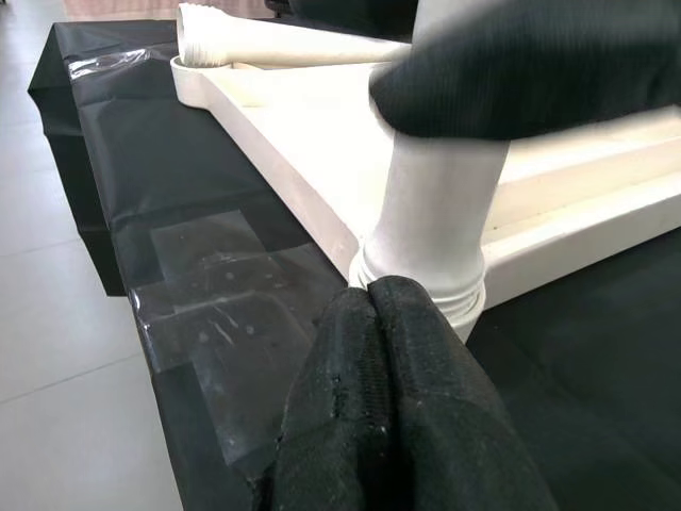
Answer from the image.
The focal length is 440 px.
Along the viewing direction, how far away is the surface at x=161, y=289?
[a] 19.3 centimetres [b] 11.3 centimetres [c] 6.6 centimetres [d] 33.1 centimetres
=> a
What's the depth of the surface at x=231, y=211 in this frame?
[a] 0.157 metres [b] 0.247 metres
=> b
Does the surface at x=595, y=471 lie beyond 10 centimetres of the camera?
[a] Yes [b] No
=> a
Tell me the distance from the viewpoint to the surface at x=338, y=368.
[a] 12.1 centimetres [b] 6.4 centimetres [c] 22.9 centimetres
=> b
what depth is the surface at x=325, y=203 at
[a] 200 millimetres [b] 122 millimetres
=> a
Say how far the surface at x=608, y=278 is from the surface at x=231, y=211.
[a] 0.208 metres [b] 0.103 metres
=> a
